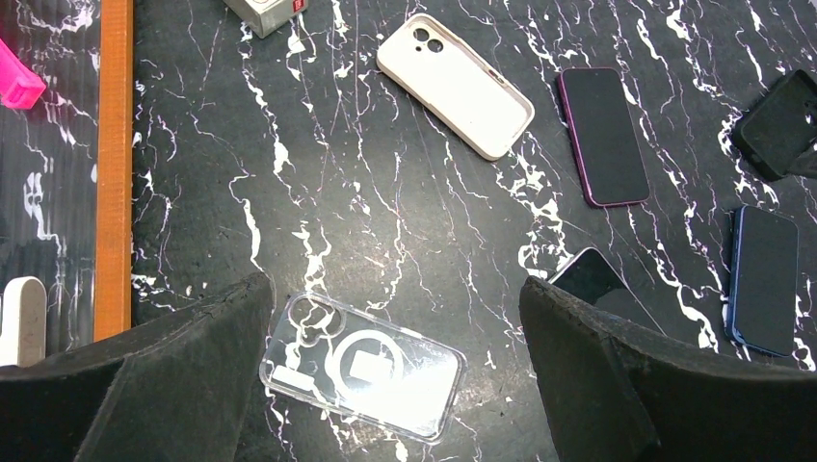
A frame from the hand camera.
The length of the beige case near (x=446, y=76) is what?
Options: 9 centimeters | 15 centimeters | 25 centimeters
Answer: 15 centimeters
the beige case near (x=446, y=76) or the black case near (x=776, y=130) nearer to camera
Options: the black case | the beige case
Answer: the beige case
The length of the phone near (x=591, y=90) is what?
Options: 29 centimeters | 111 centimeters | 56 centimeters | 15 centimeters
Answer: 15 centimeters
what is distance of the phone near (x=591, y=90) to the camera
Options: 42 centimeters | 119 centimeters | 71 centimeters | 200 centimeters
Answer: 42 centimeters
